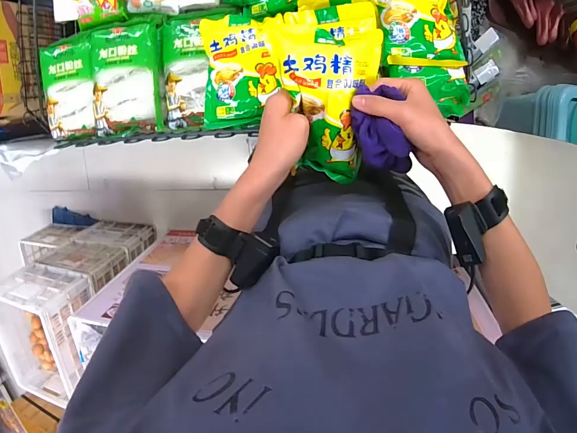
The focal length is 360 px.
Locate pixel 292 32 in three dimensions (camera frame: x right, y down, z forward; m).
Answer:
(0.013, -0.216, 0.394)

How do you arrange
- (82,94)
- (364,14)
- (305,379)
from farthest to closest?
(82,94) → (364,14) → (305,379)

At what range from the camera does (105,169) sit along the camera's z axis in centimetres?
137.1

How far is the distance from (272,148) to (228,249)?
126 mm

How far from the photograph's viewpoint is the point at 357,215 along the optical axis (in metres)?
0.420

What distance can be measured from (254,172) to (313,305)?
0.530ft

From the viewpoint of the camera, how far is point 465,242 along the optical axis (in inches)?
14.25

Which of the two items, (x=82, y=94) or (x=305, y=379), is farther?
(x=82, y=94)

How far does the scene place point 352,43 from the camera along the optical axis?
38.9cm

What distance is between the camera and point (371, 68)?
0.405m

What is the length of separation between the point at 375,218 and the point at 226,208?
0.175 meters

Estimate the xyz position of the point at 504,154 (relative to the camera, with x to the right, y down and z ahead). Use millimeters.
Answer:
(560, -135, 793)

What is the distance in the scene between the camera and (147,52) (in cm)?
54.5

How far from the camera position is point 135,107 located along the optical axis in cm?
57.3

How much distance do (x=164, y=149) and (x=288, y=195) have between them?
89.9 cm

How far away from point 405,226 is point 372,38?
8.82 inches

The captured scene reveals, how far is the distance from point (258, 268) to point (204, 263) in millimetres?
66

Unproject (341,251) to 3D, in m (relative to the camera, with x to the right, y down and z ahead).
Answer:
(0.059, 0.038, 0.403)

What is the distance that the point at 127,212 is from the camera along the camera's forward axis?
4.694 feet

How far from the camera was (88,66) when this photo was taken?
1.799 feet

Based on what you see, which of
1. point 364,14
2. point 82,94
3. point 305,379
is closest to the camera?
point 305,379
